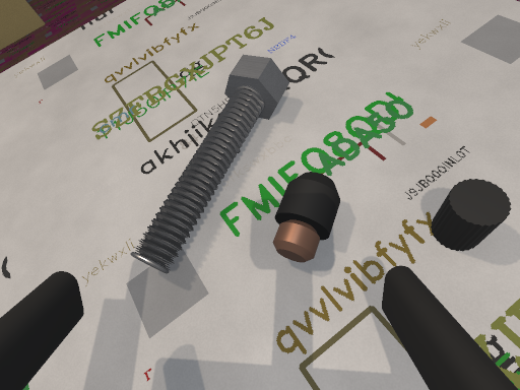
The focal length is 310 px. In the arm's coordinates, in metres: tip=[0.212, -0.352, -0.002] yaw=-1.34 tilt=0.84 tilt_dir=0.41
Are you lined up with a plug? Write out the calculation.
Plug: at (306, 215)
Going straight down, the gripper lands at: (258, 313)
Offset right in the image ≈ 0.025 m
Offset up in the image ≈ 0.033 m
Image right, in the arm's axes = (cos(yaw), sin(yaw)) = (cos(-1.34), sin(-1.34)) = (0.229, -0.973)
Image up, in the arm's axes = (-sin(yaw), cos(yaw)) = (0.973, 0.229)
Move = offset right × image right + offset up × image up = 0.025 × (0.229, -0.973) + 0.033 × (0.973, 0.229) = (0.038, -0.017) m
Target = tip + move = (0.212, -0.352) + (0.038, -0.017) = (0.250, -0.369) m
Length of the move = √(0.038² + (-0.017)²) = 0.042 m
Lined up (within 0.02 m)? 0.042 ≥ 0.02, so no
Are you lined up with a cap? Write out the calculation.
Cap: at (469, 214)
Going straight down, the gripper lands at: (258, 313)
Offset right in the image ≈ 0.083 m
Offset up in the image ≈ 0.026 m
Image right, in the arm's axes = (cos(yaw), sin(yaw)) = (cos(-1.34), sin(-1.34)) = (0.229, -0.973)
Image up, in the arm's axes = (-sin(yaw), cos(yaw)) = (0.973, 0.229)
Move = offset right × image right + offset up × image up = 0.083 × (0.229, -0.973) + 0.026 × (0.973, 0.229) = (0.044, -0.075) m
Target = tip + move = (0.212, -0.352) + (0.044, -0.075) = (0.256, -0.427) m
Length of the move = √(0.044² + (-0.075)²) = 0.087 m
Lined up (within 0.02 m)? 0.087 ≥ 0.02, so no
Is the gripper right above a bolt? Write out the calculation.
Bolt: at (213, 157)
Going straight down, the gripper lands at: (258, 313)
Offset right in the image ≈ -0.017 m
Offset up in the image ≈ 0.072 m
Image right, in the arm's axes = (cos(yaw), sin(yaw)) = (cos(-1.34), sin(-1.34)) = (0.229, -0.973)
Image up, in the arm's axes = (-sin(yaw), cos(yaw)) = (0.973, 0.229)
Move = offset right × image right + offset up × image up = -0.017 × (0.229, -0.973) + 0.072 × (0.973, 0.229) = (0.066, 0.033) m
Target = tip + move = (0.212, -0.352) + (0.066, 0.033) = (0.278, -0.319) m
Length of the move = √(0.066² + 0.033²) = 0.074 m
Lined up (within 0.02 m)? 0.074 ≥ 0.02, so no
